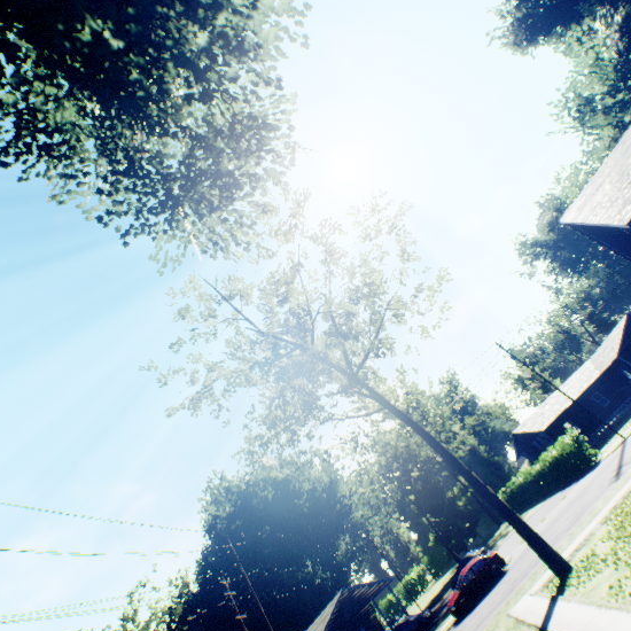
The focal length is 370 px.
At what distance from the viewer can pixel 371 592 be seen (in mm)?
37180

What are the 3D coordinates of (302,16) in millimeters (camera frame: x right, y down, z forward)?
(-694, -15785, 19323)

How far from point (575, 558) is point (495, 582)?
39.9 ft

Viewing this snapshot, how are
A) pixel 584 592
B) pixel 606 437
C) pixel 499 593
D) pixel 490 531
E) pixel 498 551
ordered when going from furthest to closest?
pixel 490 531 > pixel 606 437 > pixel 498 551 > pixel 499 593 > pixel 584 592

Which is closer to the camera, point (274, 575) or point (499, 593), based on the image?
point (499, 593)

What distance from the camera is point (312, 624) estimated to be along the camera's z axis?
1553 inches

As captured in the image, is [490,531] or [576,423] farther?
[490,531]

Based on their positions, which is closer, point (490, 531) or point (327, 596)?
point (327, 596)

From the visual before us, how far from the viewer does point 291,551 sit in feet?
182

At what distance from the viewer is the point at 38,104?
14.9 meters

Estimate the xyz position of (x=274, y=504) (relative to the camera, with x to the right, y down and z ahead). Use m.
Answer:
(-6.82, 31.59, 61.72)

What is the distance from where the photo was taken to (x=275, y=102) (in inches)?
819

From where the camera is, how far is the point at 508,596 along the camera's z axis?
18.5 meters

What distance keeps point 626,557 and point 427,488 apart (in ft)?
171

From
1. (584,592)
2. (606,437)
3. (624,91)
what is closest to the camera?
(584,592)

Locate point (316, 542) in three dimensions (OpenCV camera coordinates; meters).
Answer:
(0.10, 34.91, 56.76)

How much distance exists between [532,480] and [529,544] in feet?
108

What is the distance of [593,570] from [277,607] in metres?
47.0

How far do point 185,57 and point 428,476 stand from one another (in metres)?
64.1

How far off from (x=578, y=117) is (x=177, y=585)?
6355 centimetres

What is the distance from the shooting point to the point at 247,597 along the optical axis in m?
48.4

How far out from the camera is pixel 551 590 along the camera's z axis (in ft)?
46.3

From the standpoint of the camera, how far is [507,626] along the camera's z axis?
46.9 ft
